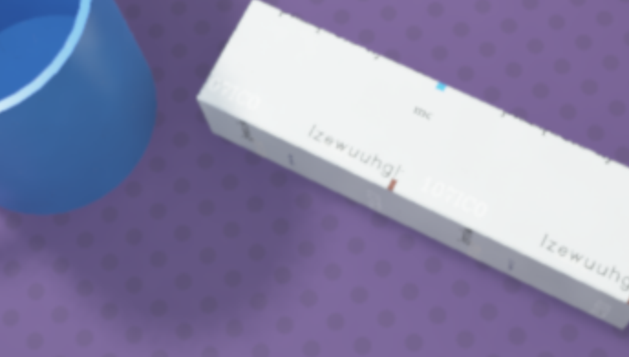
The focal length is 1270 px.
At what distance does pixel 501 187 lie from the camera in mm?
457

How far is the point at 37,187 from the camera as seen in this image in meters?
0.475

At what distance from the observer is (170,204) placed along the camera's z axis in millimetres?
508

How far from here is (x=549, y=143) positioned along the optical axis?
461 millimetres

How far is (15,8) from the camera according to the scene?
0.519m

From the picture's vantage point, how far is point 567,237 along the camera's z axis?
0.450 metres

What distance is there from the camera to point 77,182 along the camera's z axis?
484mm

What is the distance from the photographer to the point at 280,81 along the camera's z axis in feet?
1.559

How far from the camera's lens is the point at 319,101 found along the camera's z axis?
0.472m
